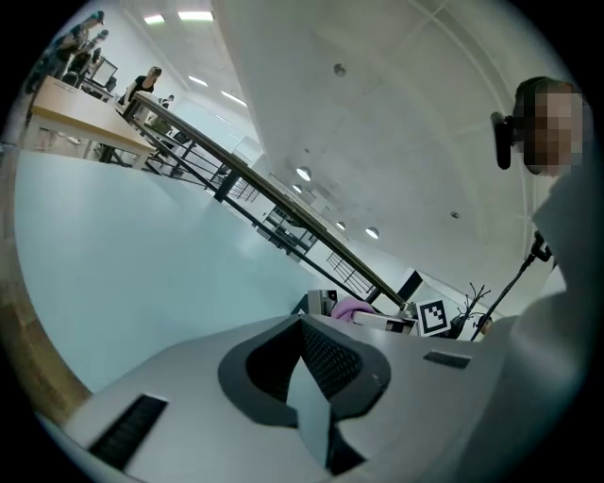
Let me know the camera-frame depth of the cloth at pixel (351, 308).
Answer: I'd say 0.9 feet.
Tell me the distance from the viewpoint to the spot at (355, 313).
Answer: It's roughly 0.9 feet from the lens.
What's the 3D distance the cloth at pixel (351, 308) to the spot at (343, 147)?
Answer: 13.2 feet or so.
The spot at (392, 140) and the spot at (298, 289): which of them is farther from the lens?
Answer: It's the spot at (392, 140).
